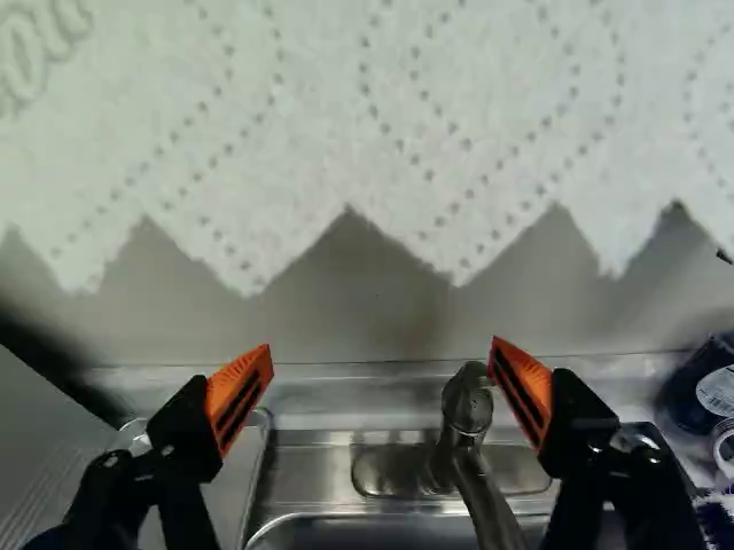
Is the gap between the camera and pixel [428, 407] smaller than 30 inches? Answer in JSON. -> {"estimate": true}
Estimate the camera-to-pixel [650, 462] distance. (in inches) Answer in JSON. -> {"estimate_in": 3.8}
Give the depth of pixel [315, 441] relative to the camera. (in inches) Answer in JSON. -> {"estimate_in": 15.9}
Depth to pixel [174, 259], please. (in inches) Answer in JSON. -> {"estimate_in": 11.1}
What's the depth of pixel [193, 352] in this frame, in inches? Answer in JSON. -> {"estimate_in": 15.0}
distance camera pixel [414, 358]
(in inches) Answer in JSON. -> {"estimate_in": 15.3}
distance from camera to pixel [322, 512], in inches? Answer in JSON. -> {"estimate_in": 13.4}
